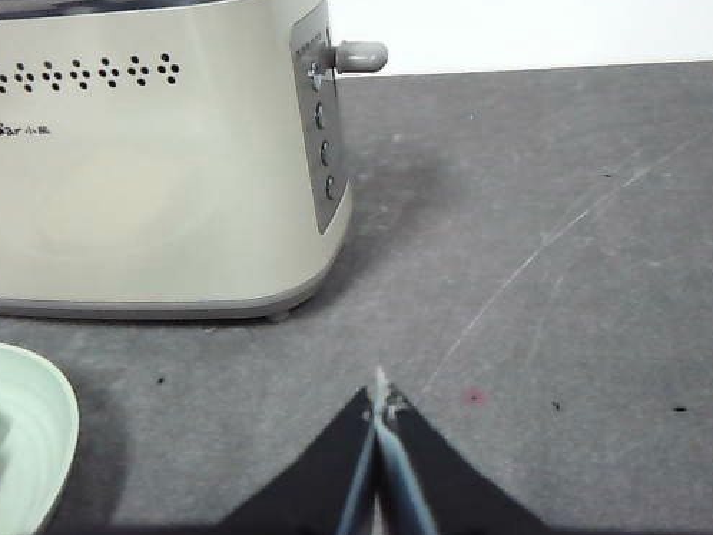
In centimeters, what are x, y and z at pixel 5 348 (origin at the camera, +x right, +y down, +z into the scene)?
(-17.1, 4.0, 32.2)

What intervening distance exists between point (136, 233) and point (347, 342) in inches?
4.72

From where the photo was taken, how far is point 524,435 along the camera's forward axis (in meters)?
0.274

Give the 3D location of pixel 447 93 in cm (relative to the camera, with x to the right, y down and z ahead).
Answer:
(9.5, -18.1, 67.3)

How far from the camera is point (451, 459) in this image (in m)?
0.097

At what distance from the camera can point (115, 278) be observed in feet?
1.133

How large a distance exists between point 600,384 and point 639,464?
47 millimetres

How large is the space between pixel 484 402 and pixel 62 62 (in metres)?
0.238

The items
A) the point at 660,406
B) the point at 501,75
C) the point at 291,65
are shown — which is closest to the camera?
the point at 660,406

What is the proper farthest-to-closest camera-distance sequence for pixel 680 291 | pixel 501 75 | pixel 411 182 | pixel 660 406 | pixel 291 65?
pixel 501 75 → pixel 411 182 → pixel 680 291 → pixel 291 65 → pixel 660 406

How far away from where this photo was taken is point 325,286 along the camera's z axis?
0.387 metres

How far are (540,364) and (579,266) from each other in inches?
3.65

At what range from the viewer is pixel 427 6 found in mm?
698

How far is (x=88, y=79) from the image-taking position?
0.939ft

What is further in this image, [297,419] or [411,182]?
[411,182]

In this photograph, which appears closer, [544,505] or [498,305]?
[544,505]

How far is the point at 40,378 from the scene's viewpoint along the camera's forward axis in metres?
0.309

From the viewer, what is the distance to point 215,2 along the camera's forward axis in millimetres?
272

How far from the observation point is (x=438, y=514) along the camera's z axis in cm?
8.2

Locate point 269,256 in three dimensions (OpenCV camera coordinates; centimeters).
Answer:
(-4.5, -0.6, 33.5)

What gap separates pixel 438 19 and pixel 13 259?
0.518 metres

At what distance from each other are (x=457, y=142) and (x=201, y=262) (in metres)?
0.301

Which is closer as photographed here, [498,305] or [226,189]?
[226,189]
